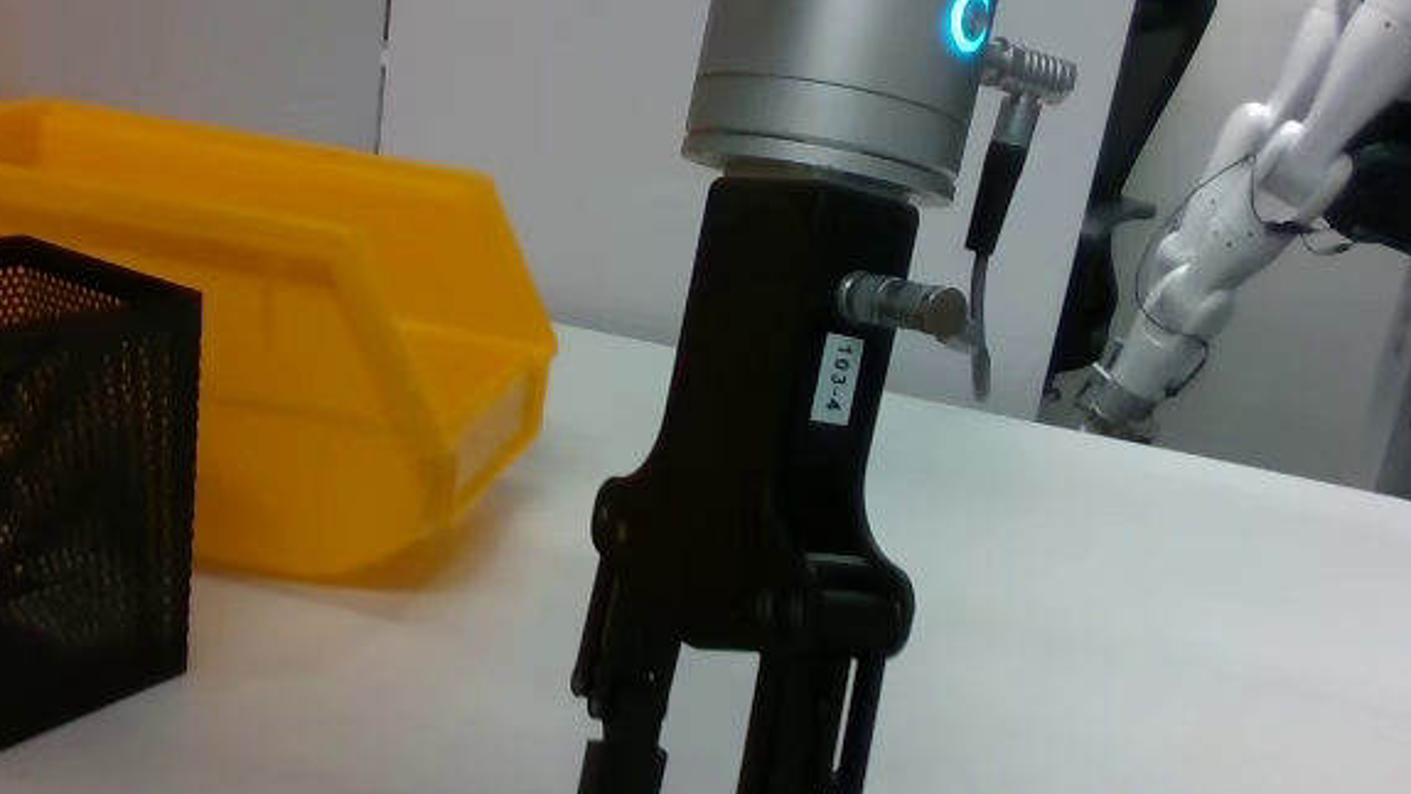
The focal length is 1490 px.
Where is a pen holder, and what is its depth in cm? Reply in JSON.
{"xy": [30, 441], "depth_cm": 35.1}
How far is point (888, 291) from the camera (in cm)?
27.0
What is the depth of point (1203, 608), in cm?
57.0
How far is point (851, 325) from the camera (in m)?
0.276
